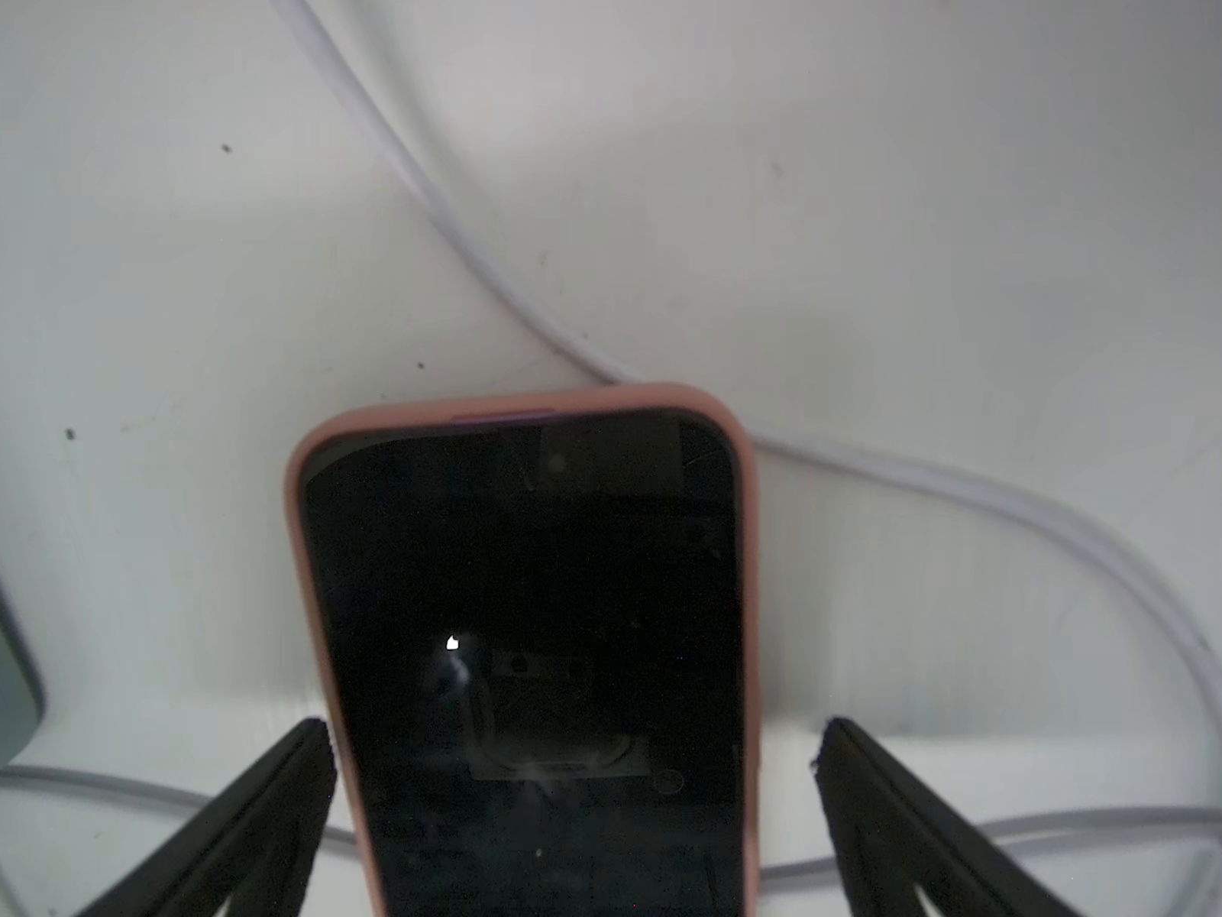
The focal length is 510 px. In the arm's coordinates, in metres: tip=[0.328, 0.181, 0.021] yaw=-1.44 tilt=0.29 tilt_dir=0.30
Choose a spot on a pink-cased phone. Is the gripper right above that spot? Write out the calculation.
Pink-cased phone: at (525, 620)
Where the gripper would land: (575, 745)
Gap right in the image ~ -0.008 m
Gap up in the image ~ 0.025 m
Image right, in the arm's axes = (cos(yaw), sin(yaw)) = (cos(-1.44), sin(-1.44)) = (0.130, -0.991)
Image up, in the arm's axes = (-sin(yaw), cos(yaw)) = (0.991, 0.130)
Move = gap right * image right + gap up * image up = -0.008 * (0.130, -0.991) + 0.025 * (0.991, 0.130) = (0.024, 0.011) m
Target = tip + move = (0.328, 0.181) + (0.024, 0.011) = (0.352, 0.192) m
Distance to move = sqrt(0.024**2 + 0.011**2) = 0.026 m
Lined up (within 0.02 m)? 0.026 >= 0.02, so no
